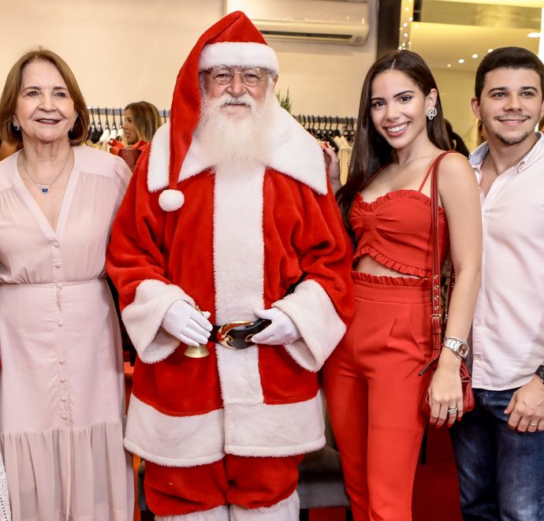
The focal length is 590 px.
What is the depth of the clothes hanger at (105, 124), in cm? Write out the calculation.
Opposite edges: (103, 108), (105, 141)
Physical size ≈ 28.6 cm
Size in pixels = √((105 - 103)² + (141 - 108)²) = 33 px
Depth = focal length · physical size / size in pixels = 590 · 28.6 / 33 = 511.3 cm
